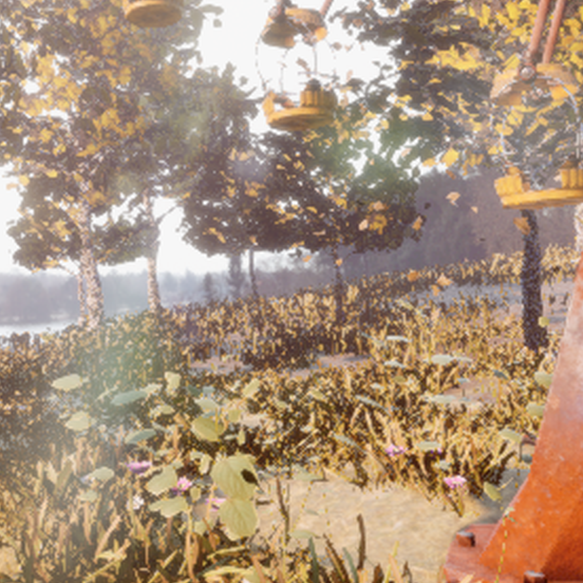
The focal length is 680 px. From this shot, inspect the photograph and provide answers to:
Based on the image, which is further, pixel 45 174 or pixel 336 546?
pixel 45 174

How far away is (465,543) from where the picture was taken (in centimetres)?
1078

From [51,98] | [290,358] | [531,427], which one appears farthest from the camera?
[51,98]

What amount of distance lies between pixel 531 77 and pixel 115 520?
10380 mm

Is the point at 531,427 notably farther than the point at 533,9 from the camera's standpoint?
No

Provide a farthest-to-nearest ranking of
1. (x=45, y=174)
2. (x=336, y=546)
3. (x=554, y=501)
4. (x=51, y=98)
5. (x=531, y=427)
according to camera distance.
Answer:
(x=45, y=174) → (x=51, y=98) → (x=531, y=427) → (x=336, y=546) → (x=554, y=501)

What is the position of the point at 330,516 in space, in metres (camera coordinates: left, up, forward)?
(-0.53, -3.81, 13.08)

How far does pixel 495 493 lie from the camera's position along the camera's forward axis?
543 centimetres

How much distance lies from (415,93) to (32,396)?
17489 mm

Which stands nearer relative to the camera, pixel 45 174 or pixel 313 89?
pixel 313 89

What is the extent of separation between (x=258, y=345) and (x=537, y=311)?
556 inches

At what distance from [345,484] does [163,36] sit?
4151 centimetres

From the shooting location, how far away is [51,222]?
154 feet

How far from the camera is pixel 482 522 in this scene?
1182 centimetres

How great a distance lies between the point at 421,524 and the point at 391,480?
167 cm

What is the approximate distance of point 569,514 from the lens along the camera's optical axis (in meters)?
9.53

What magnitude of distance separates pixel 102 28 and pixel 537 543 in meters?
38.7

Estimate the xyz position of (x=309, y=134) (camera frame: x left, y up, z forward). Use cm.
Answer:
(-73, 804, 3357)

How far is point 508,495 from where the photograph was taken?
1247 cm

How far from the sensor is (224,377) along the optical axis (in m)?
26.3

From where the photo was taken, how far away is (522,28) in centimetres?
2066

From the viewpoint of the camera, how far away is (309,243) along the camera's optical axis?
3302cm

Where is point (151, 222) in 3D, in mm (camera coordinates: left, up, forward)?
(11856, 5888, 54691)
